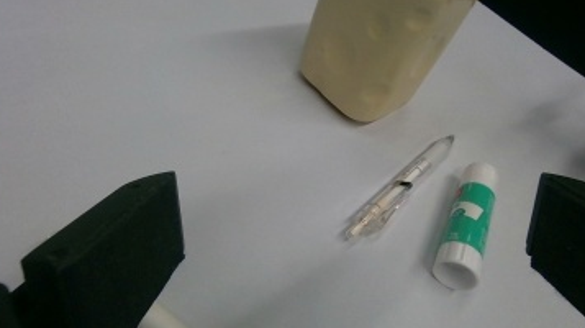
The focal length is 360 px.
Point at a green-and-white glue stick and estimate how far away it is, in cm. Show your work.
Location: (456, 271)
Endpoints: (449, 221), (487, 230)
Span in the image = √((487 − 449)² + (230 − 221)²) = 39 px
True span ≈ 2.3 cm
Depth = focal length × true span ÷ span in the image = 360 × 2.3 ÷ 39 = 21.2 cm
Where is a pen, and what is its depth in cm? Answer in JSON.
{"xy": [377, 212], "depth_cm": 22.0}
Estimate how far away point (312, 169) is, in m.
0.236
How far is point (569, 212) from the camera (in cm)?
7.5
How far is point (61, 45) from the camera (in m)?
0.233
